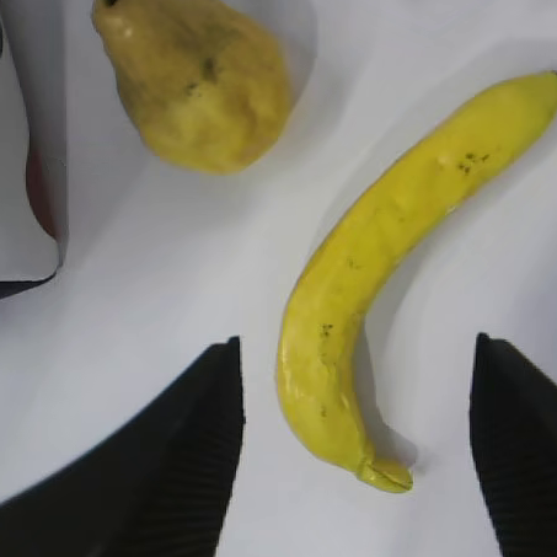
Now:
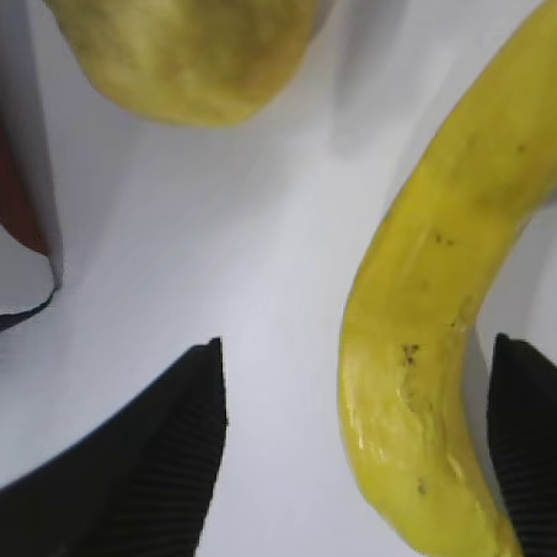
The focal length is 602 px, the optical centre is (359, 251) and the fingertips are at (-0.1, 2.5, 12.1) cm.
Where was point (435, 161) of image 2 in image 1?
[354, 219]
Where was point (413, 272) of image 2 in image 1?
[333, 282]
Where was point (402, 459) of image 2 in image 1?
[313, 394]
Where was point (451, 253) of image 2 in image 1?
[357, 273]
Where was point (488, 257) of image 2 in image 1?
[377, 277]
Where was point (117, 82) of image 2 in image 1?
[162, 144]
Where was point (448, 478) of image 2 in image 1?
[339, 408]
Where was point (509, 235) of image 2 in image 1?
[391, 266]
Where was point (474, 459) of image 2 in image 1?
[352, 400]
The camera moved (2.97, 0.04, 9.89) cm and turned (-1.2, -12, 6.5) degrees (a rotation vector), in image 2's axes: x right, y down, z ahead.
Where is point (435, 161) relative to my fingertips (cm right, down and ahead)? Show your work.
Match in image 1: (354, 219)
Lens distortion: small
Corrected for the turn = (354, 219) rotated by (1.2, 12, -6.5) degrees = (477, 199)
Shift in x = 477 - 435 = 42 px
Pixels from centre = 477 - 359 = 118 px
Depth = (focal length × move right - pixels from centre × move ahead) / shift = (602 × 2.97 - 118 × 9.89) / 42 = (1787.94 - 1167.02) / 42 = 620.92 / 42 = 14.8 cm
Right of the camera = (x - centre x) × depth / focal length = (435 - 359) × 14.8 / 602 = 1.9 cm
Down from the camera = (y - centre y) × depth / focal length = (161 - 251) × 14.8 / 602 = -2.2 cm
Offset = (right, down, depth) - fingertips = (1.9, -2.2, 14.8) - (-0.1, 2.5, 12.1) = (2.0, -4.7, 2.7) cm
Between the fingers? no
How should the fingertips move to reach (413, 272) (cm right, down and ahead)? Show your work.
Match in image 1: (333, 282)
Lens distortion: small
Corrected for the turn = (333, 282) rotated by (1.2, 12, -6.5) degrees = (463, 265)
Shift in x = 463 - 413 = 50 px
Pixels from centre = 463 - 359 = 104 px
Depth = (focal length × move right - pixels from centre × move ahead) / shift = (602 × 2.97 - 104 × 9.89) / 50 = (1787.94 - 1028.56) / 50 = 759.38 / 50 = 15.2 cm
Right of the camera = (x - centre x) × depth / focal length = (413 - 359) × 15.2 / 602 = 1.4 cm
Down from the camera = (y - centre y) × depth / focal length = (272 - 251) × 15.2 / 602 = 0.5 cm
Offset = (right, down, depth) - fingertips = (1.4, 0.5, 15.2) - (-0.1, 2.5, 12.1) = (1.5, -2.0, 3.1) cm
Between the fingers? no
